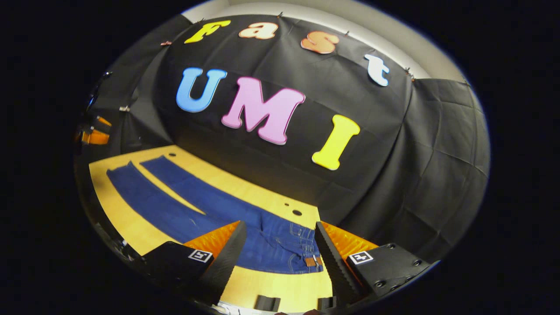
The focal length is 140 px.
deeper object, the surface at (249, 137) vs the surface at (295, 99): surface at (249, 137)
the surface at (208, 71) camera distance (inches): 21
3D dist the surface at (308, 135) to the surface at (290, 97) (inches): 8
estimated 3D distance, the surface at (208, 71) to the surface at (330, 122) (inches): 28
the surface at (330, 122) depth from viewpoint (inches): 23
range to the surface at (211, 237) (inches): 4
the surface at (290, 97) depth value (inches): 22
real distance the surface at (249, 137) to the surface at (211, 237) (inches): 24
